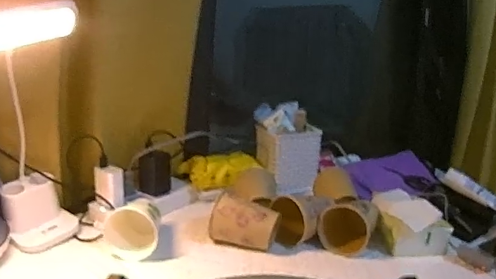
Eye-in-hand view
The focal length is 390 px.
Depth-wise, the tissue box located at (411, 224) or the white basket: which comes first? the tissue box
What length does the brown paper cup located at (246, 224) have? around 8.8 cm
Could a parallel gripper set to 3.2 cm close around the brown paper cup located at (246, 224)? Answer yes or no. no
